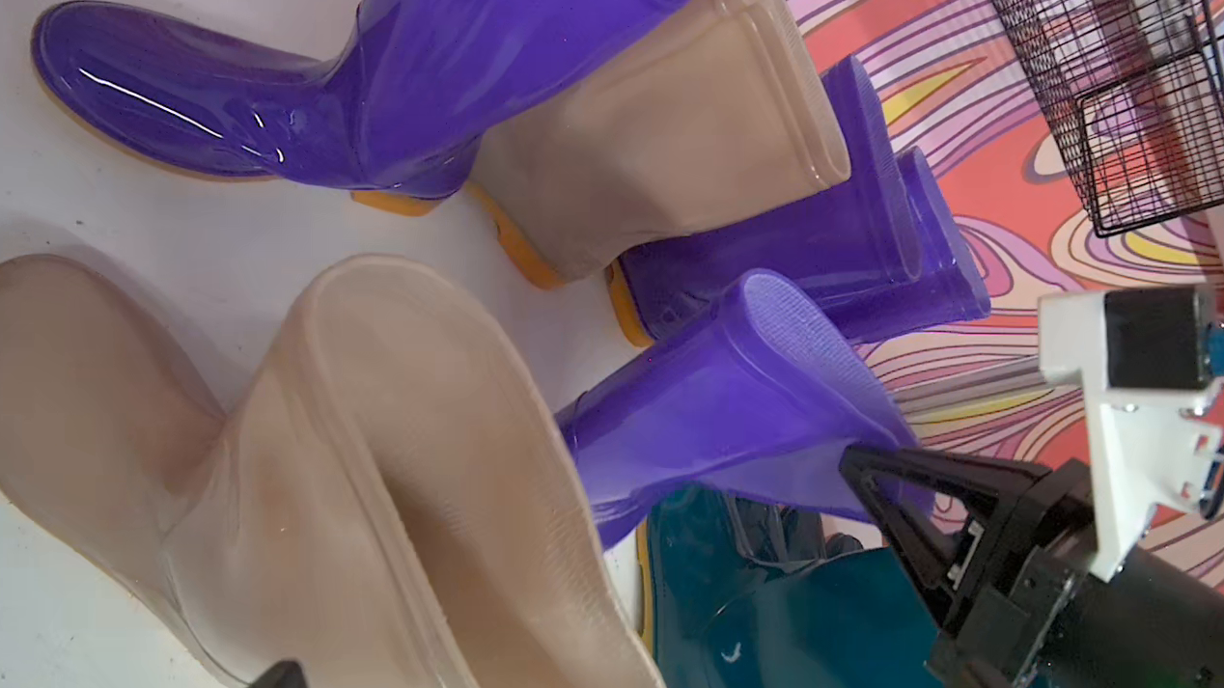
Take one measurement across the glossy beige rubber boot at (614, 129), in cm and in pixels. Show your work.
Actual size ≈ 25.8 cm
Edge pixels: (476, 188), (804, 49)
Size in pixels = √((804 - 476)² + (188 - 49)²) = 356 px
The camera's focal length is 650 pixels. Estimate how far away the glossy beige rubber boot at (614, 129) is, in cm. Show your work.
Depth = focal length · actual size / size in pixels = 650 · 25.8 / 356 = 47.1 cm
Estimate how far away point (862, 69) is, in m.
0.491
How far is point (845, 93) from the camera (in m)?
0.476
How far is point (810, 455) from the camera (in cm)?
33.2
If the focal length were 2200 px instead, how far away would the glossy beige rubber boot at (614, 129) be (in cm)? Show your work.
Depth = focal length · actual size / size in pixels = 2200 · 25.8 / 356 = 159.4 cm
